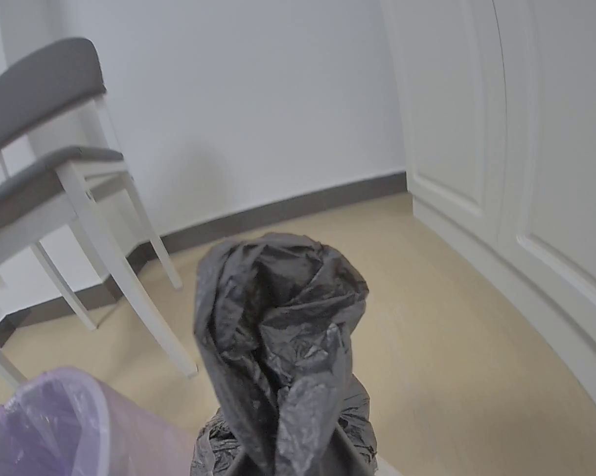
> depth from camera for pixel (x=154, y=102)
Pixel (x=154, y=102) sits about 76.7 cm away.
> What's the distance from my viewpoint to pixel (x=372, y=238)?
Somewhere near 74.0 cm.
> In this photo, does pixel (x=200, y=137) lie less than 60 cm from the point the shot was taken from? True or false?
False.
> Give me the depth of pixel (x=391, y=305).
Looks like 47.9 cm.
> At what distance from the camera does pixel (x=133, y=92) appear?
74.0 cm.
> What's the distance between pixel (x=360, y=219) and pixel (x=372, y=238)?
It comes to 14.8 cm.
